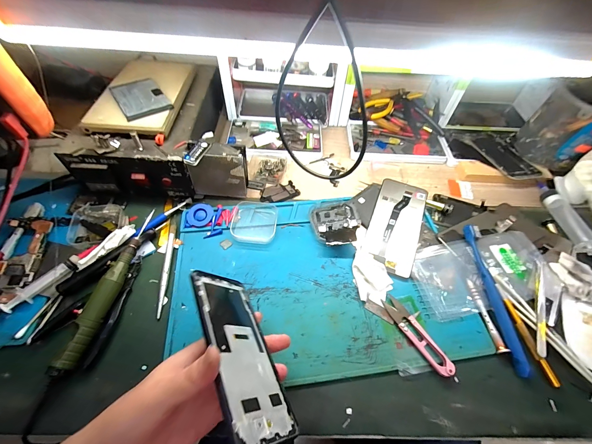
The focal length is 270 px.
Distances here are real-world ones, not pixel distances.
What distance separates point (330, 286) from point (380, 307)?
67mm

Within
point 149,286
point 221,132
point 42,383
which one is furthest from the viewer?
point 221,132

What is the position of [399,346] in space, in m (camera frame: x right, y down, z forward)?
(0.122, 0.146, 0.320)

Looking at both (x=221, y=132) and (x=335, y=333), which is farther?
(x=221, y=132)

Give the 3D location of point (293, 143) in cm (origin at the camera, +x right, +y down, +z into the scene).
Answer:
(-0.4, -14.9, 52.0)

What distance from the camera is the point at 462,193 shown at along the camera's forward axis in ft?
1.550

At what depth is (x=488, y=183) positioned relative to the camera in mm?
485

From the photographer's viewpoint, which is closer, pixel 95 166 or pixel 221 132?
pixel 95 166

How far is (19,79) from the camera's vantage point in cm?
25.9

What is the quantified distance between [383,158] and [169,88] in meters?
0.377

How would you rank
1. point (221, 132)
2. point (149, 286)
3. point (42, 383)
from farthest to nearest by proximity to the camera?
point (221, 132) → point (149, 286) → point (42, 383)

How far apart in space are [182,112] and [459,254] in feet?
1.502

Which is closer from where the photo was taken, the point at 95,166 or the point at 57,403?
the point at 57,403

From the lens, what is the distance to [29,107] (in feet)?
0.891

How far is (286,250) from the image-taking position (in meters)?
0.387

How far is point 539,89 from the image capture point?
1.830ft

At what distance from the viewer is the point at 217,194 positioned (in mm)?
429

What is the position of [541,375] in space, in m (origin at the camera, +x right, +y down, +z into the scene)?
(0.277, 0.173, 0.308)

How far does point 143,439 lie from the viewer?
20.4cm

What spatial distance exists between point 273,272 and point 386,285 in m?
0.151

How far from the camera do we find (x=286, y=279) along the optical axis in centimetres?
36.1

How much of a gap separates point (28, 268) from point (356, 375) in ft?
1.391

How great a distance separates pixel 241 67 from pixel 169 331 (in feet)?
1.417
